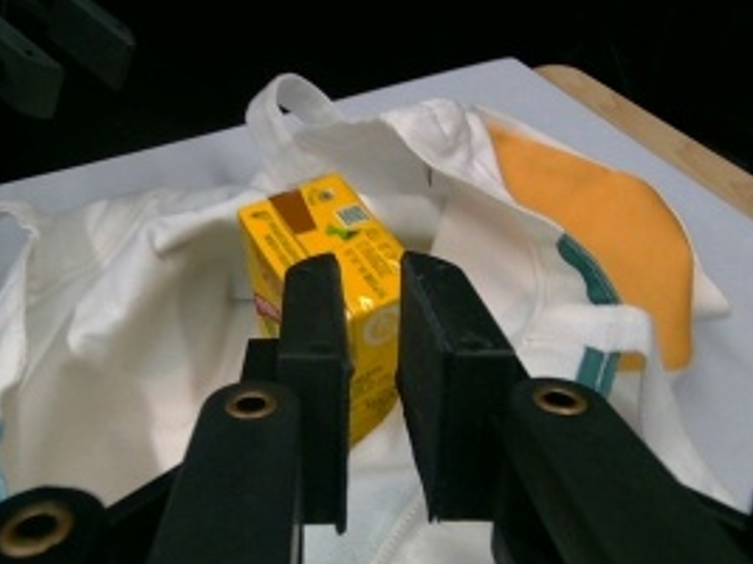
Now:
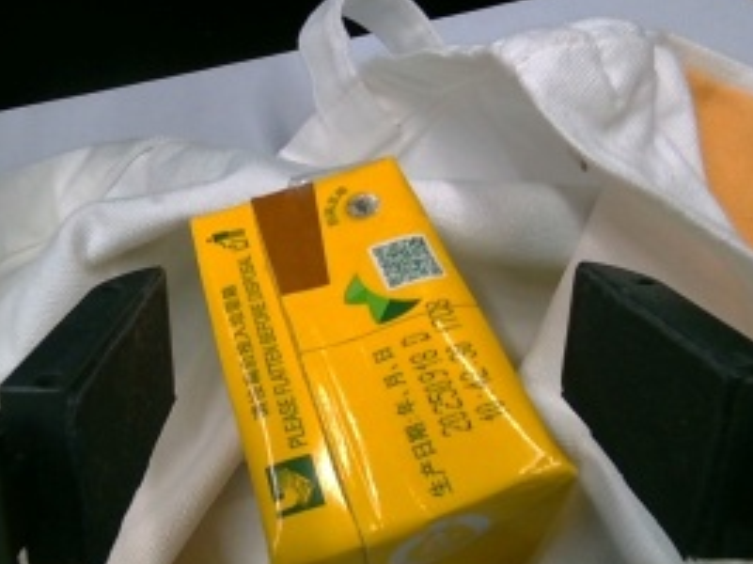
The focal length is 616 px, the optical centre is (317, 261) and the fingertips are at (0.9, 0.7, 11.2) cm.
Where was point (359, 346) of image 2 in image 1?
[337, 250]
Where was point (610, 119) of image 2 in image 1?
[446, 150]
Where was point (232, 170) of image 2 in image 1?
[234, 194]
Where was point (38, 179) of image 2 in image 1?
[77, 221]
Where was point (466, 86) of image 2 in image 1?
[365, 141]
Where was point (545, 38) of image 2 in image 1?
[407, 110]
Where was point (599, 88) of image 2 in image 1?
[438, 135]
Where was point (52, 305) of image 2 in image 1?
[138, 278]
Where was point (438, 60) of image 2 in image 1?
[348, 126]
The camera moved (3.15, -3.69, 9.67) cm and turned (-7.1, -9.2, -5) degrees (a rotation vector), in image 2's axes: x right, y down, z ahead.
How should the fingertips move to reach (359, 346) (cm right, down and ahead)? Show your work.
Match in image 1: (337, 250)
Lens distortion: small
Corrected for the turn = (337, 250) rotated by (7.1, 9.2, 5) degrees = (442, 178)
Shift in y = 178 − 346 = -168 px
Pixels from centre = 178 − 261 = -83 px
Depth = (focal length × move down − pixels from centre × move ahead) ÷ shift = (616 × (-3.69) − (-83) × 9.67) ÷ (-168) = (-2273.04 − (-802.61)) ÷ (-168) = -1470.43 ÷ (-168) = 8.8 cm
Right of the camera = (x − centre x) × depth ÷ focal length = (359 − 317) × 8.8 ÷ 616 = 0.6 cm
Down from the camera = (y − centre y) × depth ÷ focal length = (346 − 261) × 8.8 ÷ 616 = 1.2 cm
Offset = (right, down, depth) − fingertips = (0.6, 1.2, 8.8) − (0.9, 0.7, 11.2) = (-0.3, 0.5, -2.4) cm
Is that point where the fingertips would close? maybe
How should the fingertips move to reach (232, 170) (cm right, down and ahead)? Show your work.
Match in image 1: (234, 194)
Lens distortion: small
Corrected for the turn = (234, 194) rotated by (7.1, 9.2, 5) degrees = (342, 113)
Shift in x = 342 − 232 = 110 px
Pixels from centre = 342 − 317 = 25 px
Depth = (focal length × move right − pixels from centre × move ahead) ÷ shift = (616 × 3.15 − 25 × 9.67) ÷ 110 = (1940.4 − 241.75) ÷ 110 = 1698.65 ÷ 110 = 15.4 cm
Right of the camera = (x − centre x) × depth ÷ focal length = (232 − 317) × 15.4 ÷ 616 = -2.1 cm
Down from the camera = (y − centre y) × depth ÷ focal length = (170 − 261) × 15.4 ÷ 616 = -2.3 cm
Offset = (right, down, depth) − fingertips = (-2.1, -2.3, 15.4) − (0.9, 0.7, 11.2) = (-3.0, -3.0, 4.2) cm
Is that point where the fingertips would close? no
